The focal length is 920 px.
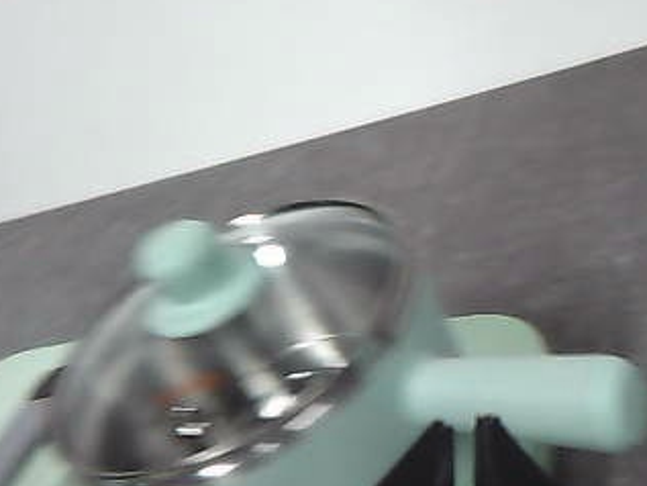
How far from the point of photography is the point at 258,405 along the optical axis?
1.156 ft

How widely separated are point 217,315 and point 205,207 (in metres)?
0.527

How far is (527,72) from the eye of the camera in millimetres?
781

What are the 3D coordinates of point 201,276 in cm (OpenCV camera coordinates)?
(-4.5, 1.2, 35.2)

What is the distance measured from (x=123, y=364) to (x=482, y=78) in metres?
0.496

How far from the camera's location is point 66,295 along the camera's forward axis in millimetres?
848

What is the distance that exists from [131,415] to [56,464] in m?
0.067

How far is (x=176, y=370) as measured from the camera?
392mm

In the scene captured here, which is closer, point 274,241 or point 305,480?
point 305,480

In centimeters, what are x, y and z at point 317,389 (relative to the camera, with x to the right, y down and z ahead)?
(-0.2, 5.0, 32.1)

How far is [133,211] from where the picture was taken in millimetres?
939

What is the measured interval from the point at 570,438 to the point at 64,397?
0.665 feet

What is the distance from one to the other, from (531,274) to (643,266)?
0.072m

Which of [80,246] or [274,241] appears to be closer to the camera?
[274,241]

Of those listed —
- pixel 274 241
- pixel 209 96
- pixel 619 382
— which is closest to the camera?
pixel 619 382

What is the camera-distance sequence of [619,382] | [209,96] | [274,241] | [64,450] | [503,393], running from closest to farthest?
[619,382]
[503,393]
[64,450]
[274,241]
[209,96]

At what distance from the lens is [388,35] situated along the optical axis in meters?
0.808

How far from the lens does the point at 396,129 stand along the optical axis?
2.687 ft

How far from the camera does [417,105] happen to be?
838 mm

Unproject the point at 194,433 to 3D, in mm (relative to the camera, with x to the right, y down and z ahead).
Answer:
(-49, 74, 368)

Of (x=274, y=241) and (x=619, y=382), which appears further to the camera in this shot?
(x=274, y=241)

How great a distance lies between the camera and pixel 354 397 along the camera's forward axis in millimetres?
319

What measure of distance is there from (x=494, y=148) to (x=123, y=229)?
387 mm
